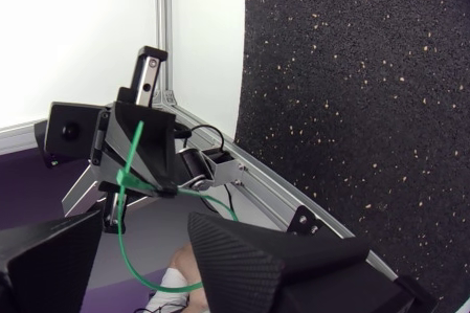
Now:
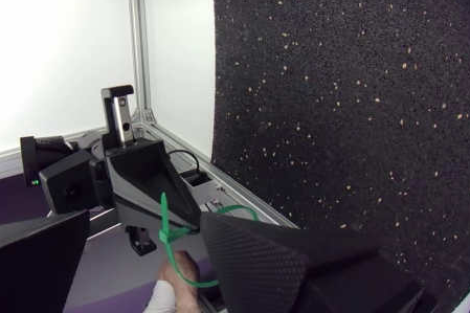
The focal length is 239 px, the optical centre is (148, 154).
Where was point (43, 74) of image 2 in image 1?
[65, 48]
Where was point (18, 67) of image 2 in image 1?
[40, 39]
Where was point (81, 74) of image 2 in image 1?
[103, 51]
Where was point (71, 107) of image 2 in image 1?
[92, 83]
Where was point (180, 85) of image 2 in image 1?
[205, 65]
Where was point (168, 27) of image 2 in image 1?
[195, 8]
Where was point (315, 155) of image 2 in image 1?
[343, 133]
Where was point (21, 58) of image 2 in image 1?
[44, 30]
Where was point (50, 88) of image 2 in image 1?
[72, 62]
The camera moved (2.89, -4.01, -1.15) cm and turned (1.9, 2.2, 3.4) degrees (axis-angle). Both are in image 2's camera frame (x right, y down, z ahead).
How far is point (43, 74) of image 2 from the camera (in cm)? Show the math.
Same point in image 1: (65, 48)
Lens distortion: too large to triangulate
Depth ≈ 65.3 cm
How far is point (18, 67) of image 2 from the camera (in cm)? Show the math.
Same point in image 1: (40, 39)
Lens distortion: too large to triangulate
Depth ≈ 60.8 cm
